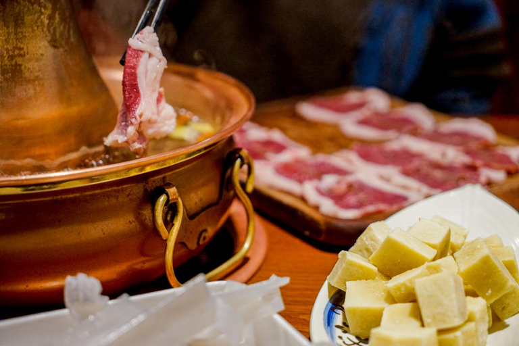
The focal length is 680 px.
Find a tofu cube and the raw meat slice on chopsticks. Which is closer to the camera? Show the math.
Tofu cube: at (409, 277), depth ≈ 40.6 cm
Raw meat slice on chopsticks: at (142, 95), depth ≈ 45.4 cm
Compare the depths: 40.6 < 45.4
Closer to the camera: tofu cube
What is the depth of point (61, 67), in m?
0.481
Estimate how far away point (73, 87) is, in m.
0.488
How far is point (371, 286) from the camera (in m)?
0.426
